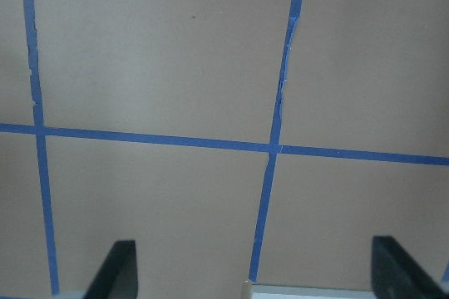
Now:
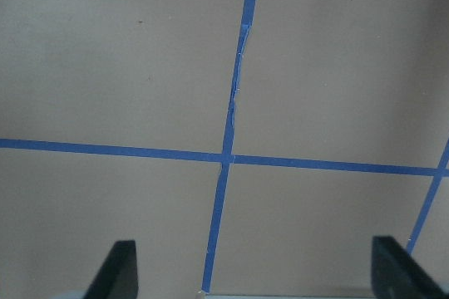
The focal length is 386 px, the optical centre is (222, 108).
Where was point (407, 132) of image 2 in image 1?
out of view
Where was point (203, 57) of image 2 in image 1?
[252, 50]
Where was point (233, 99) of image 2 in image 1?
[280, 90]
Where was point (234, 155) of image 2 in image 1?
[281, 145]
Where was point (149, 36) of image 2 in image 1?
[201, 31]
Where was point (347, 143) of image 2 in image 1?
[394, 134]
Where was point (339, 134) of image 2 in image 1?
[386, 124]
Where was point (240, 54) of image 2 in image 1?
[288, 46]
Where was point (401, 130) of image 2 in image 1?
out of view
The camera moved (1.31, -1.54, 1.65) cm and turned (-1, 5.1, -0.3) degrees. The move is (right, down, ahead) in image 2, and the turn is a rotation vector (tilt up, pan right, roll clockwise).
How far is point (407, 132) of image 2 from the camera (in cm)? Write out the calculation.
Match in image 1: out of view, so can't triangulate
Depth by eye ≈ 39.8 cm
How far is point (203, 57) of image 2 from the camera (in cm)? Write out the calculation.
Match in image 1: (252, 50)
Lens distortion: small
With the camera's turn undone = (252, 50) rotated by (1, -5.1, 0.3) degrees = (218, 43)
Shift in x = 218 − 203 = 15 px
Pixels from centre = 218 − 222 = -4 px
Depth = (focal length × move right − pixels from centre × move ahead) ÷ shift = (386 × 1.31 − (-4) × 1.65) ÷ 15 = (505.66 − (-6.6)) ÷ 15 = 512.26 ÷ 15 = 34.2 cm
